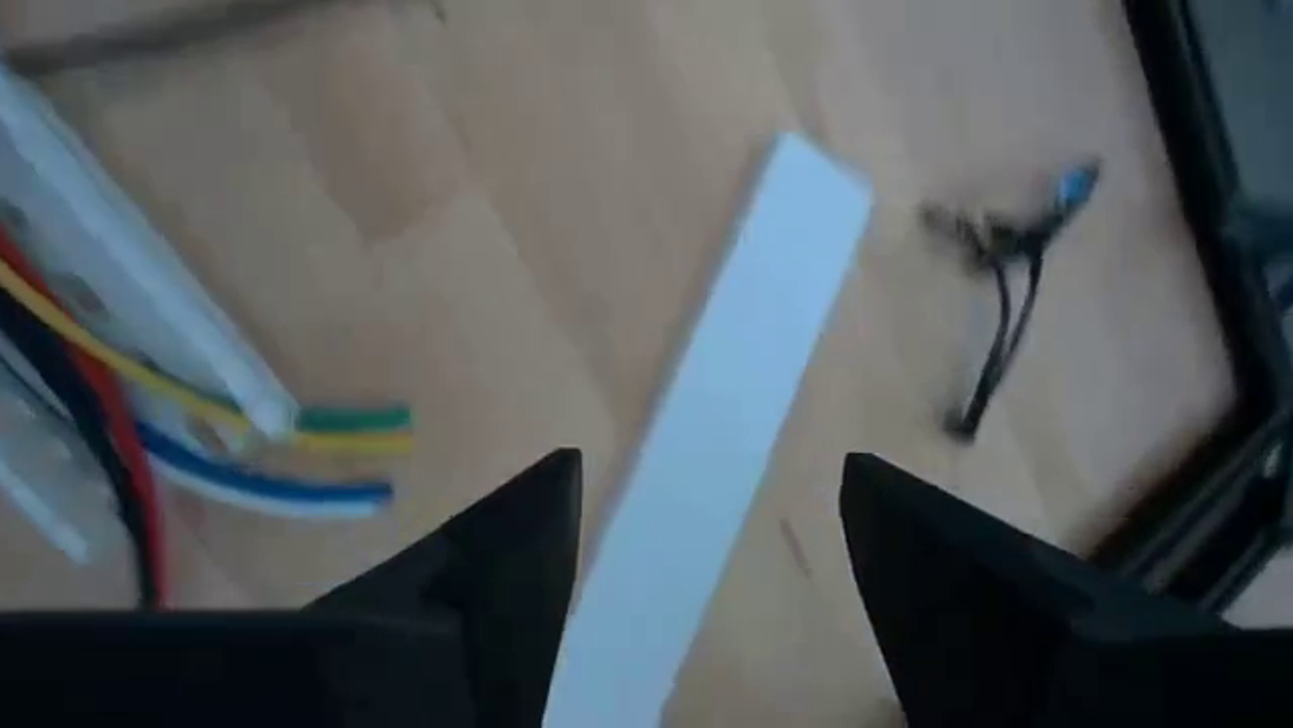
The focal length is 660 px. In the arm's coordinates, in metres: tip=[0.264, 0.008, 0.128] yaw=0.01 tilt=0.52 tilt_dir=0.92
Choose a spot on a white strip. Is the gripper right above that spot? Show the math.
White strip: at (738, 385)
Spot straight below the gripper: (564, 430)
Gap right in the picture ≈ 0.068 m
Gap up in the picture ≈ 0.017 m
Picture right, in the arm's axes = (cos(yaw), sin(yaw)) = (cos(0.01), sin(0.01)) = (1.000, 0.010)
Picture up, in the arm's axes = (-sin(yaw), cos(yaw)) = (-0.010, 1.000)
Move = gap right × picture right + gap up × picture up = 0.068 × (1.000, 0.010) + 0.017 × (-0.010, 1.000) = (0.068, 0.018) m
Target = tip + move = (0.264, 0.008) + (0.068, 0.018) = (0.332, 0.026) m
Length of the move = √(0.068² + 0.018²) = 0.070 m
Lined up (within 0.02 m)? 0.070 ≥ 0.02, so no
